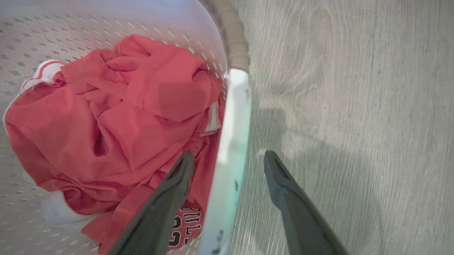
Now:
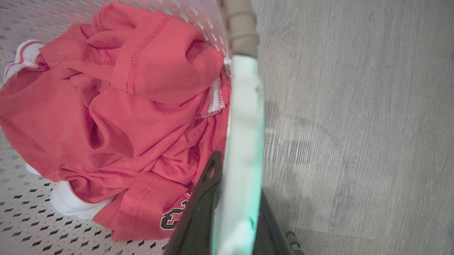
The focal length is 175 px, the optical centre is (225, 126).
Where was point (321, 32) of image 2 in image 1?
[359, 94]
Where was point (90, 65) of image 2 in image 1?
moved
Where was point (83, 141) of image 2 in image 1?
moved
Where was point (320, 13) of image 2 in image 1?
[358, 65]
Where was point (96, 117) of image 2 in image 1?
moved
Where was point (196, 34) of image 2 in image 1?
moved
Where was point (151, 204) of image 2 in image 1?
out of view
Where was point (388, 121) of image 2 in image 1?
out of view
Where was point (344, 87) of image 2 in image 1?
[396, 185]
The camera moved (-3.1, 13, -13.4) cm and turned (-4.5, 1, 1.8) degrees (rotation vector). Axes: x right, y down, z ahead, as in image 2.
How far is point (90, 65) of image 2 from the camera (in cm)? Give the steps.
Match in image 1: it moved, so can't triangulate
Estimated depth ≈ 12.6 cm
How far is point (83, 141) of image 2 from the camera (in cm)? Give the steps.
Match in image 1: it moved, so can't triangulate
Estimated depth ≈ 14.0 cm
